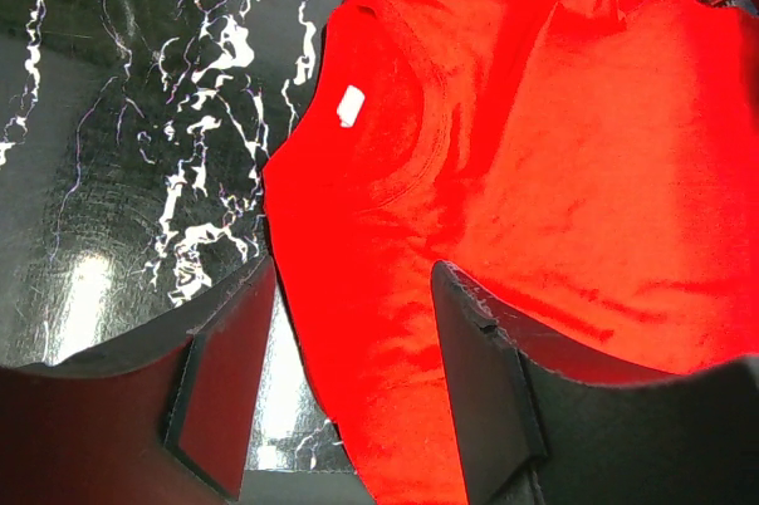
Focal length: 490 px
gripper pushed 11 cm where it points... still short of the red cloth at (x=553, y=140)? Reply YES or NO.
YES
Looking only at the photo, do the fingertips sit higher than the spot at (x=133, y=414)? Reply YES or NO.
YES
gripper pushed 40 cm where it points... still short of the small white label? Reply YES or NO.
NO
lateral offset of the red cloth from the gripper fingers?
17.6 cm to the right
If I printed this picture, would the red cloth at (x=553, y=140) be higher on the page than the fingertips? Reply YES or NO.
YES
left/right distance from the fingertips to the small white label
0.5 cm to the left
